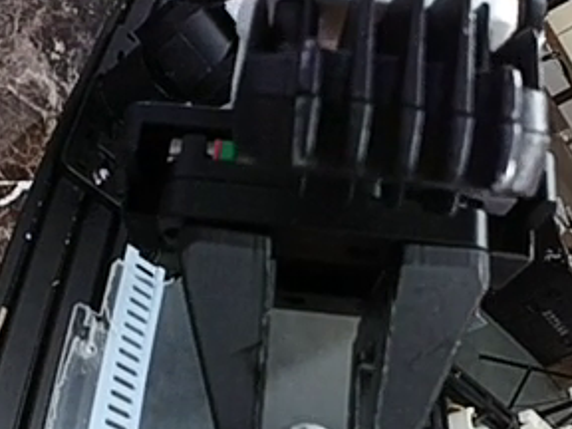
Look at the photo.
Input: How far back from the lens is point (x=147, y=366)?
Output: The camera is separated from point (x=147, y=366) by 46.5 cm.
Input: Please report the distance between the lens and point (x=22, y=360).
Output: Measured from the camera, point (x=22, y=360) is 38.8 cm away.
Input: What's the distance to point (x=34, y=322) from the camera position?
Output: Judging by eye, point (x=34, y=322) is 40.7 cm from the camera.
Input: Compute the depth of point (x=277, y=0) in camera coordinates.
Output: The distance from the camera to point (x=277, y=0) is 8.1 cm.
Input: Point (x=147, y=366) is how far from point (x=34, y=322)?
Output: From point (x=34, y=322) to point (x=147, y=366) it is 9.3 cm.
